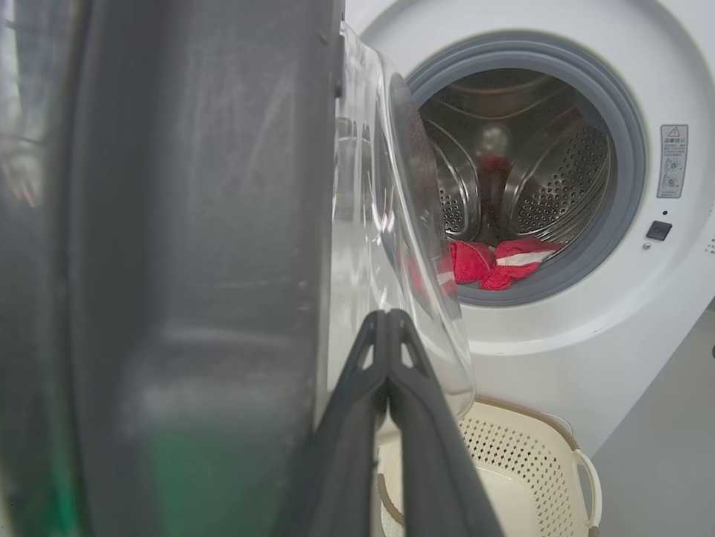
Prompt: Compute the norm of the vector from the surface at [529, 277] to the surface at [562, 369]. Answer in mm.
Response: Best guess: 154 millimetres.

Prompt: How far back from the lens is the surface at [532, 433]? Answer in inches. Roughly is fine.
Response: 22 inches.

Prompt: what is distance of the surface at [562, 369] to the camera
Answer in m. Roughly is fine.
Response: The camera is 0.52 metres from the surface at [562, 369].

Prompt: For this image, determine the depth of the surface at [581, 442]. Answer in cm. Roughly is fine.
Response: Estimated at 58 centimetres.

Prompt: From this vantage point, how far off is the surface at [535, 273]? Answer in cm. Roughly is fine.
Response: I'd estimate 51 centimetres.

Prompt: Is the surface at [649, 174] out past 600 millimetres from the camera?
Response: No

